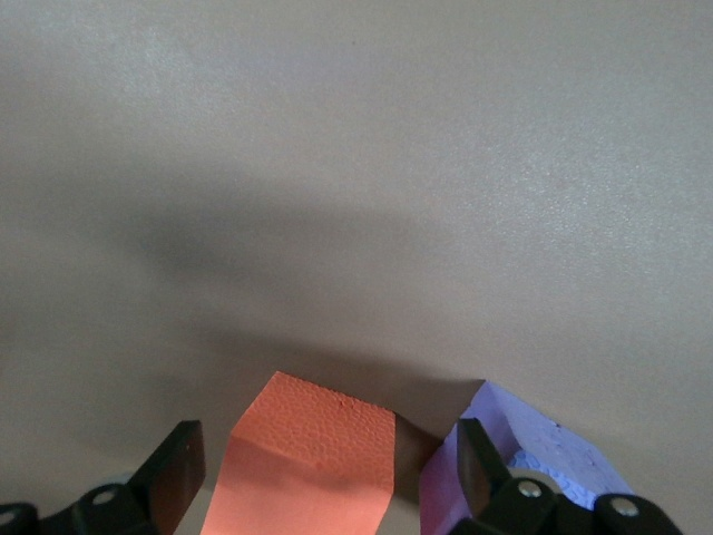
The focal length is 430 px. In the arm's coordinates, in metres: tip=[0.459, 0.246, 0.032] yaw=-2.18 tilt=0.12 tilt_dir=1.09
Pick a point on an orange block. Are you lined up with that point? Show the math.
Orange block: pixel (316, 457)
Spot straight below the gripper: (330, 426)
Offset right in the image ≈ -0.002 m
Offset up in the image ≈ -0.003 m
Image right, in the arm's axes = (cos(yaw), sin(yaw)) = (cos(-2.18), sin(-2.18)) = (-0.572, -0.820)
Image up, in the arm's axes = (-sin(yaw), cos(yaw)) = (0.820, -0.572)
Move = offset right × image right + offset up × image up = -0.002 × (-0.572, -0.820) + (-0.003) × (0.820, -0.572) = (-0.001, 0.003) m
Goal = tip + move = (0.459, 0.246) + (-0.001, 0.003) = (0.458, 0.249) m
Distance to move = √((-0.001)² + 0.003²) = 0.003 m
Lined up (within 0.02 m)? 0.003 < 0.02, so yes
